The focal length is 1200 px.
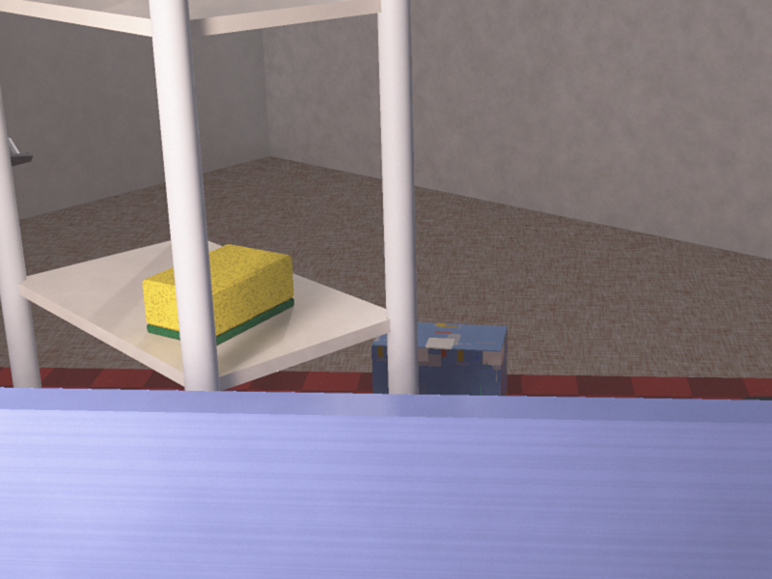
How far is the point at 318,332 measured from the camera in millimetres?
806

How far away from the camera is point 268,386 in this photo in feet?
4.188

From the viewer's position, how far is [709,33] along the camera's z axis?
3620 mm

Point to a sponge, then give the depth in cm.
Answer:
(235, 292), 79.5 cm

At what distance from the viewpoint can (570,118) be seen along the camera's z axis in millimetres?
4048

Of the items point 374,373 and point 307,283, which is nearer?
point 307,283

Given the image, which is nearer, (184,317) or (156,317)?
(184,317)

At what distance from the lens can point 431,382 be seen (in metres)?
1.174

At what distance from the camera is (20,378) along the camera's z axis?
94.4 centimetres

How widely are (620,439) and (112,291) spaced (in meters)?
0.538

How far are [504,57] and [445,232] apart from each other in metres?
0.663

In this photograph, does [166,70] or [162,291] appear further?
[162,291]

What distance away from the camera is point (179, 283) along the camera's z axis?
0.702 m

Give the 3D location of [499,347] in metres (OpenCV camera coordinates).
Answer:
(0.110, 0.056, 1.156)

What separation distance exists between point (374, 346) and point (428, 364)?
0.182 feet

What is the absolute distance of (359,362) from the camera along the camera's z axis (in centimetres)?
301.4

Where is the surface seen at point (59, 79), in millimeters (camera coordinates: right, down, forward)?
(-1183, -760, 4331)

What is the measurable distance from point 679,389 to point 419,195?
328.9 centimetres
